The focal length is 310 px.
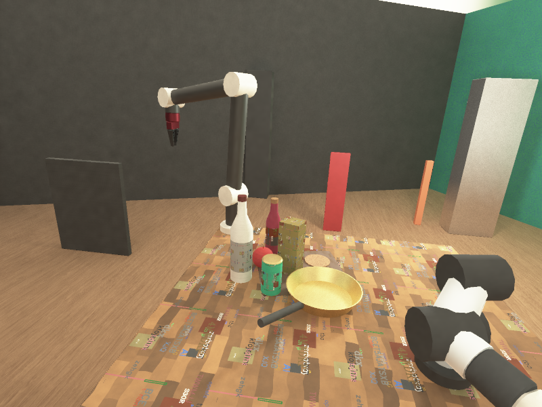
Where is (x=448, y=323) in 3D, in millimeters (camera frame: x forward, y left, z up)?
(550, -318, -216)

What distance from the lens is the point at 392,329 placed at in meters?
0.864

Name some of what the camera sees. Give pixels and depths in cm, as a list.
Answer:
- coaster [317,260]: 121.0 cm
- bottle [241,244]: 100.3 cm
- box [291,243]: 106.1 cm
- can [271,275]: 95.3 cm

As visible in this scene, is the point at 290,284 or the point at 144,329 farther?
the point at 290,284

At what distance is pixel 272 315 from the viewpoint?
0.792 metres

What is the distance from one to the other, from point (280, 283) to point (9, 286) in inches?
81.57

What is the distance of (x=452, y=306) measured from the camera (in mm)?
583

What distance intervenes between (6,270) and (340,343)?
251.2 cm

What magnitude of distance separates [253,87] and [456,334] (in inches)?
41.95

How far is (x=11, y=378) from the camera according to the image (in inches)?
54.46

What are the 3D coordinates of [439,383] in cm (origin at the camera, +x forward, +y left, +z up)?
(69.0, -37.9, -40.5)

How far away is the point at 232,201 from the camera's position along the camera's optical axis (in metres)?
1.359

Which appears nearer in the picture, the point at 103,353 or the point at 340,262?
the point at 340,262

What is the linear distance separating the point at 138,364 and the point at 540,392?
762mm

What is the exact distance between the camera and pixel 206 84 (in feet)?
4.373

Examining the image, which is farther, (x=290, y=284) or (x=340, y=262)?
(x=340, y=262)

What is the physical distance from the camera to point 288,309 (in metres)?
0.838

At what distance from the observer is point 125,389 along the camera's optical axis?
2.136 feet
